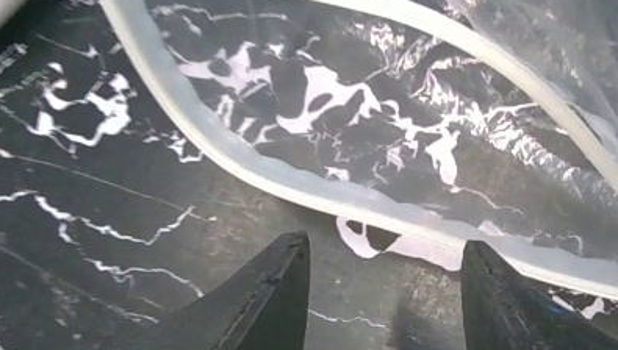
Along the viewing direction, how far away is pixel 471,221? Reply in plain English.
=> About 220 mm.
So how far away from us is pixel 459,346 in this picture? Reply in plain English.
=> It's 210 mm away.
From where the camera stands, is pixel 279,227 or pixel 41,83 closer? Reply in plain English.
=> It looks like pixel 279,227 is nearer.
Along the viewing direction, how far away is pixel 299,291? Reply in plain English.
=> Pixel 299,291 sits about 134 mm away.
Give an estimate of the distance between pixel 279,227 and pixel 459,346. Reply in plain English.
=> They're about 73 mm apart.
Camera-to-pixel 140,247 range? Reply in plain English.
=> It's 252 mm away.
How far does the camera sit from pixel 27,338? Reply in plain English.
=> It's about 256 mm away.
